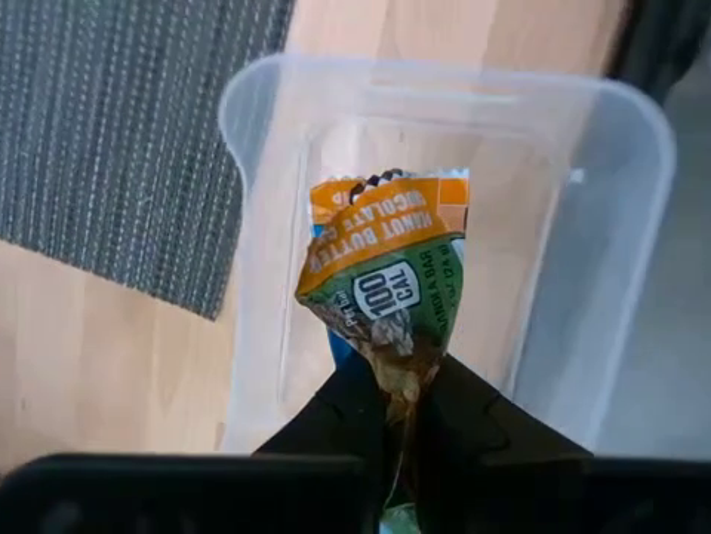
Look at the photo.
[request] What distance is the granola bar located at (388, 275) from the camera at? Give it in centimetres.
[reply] That's 7.8 cm.
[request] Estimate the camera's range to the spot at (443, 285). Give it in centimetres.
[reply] The depth is 8.0 cm.
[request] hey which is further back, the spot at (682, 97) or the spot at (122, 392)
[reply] The spot at (122, 392) is the farther one.
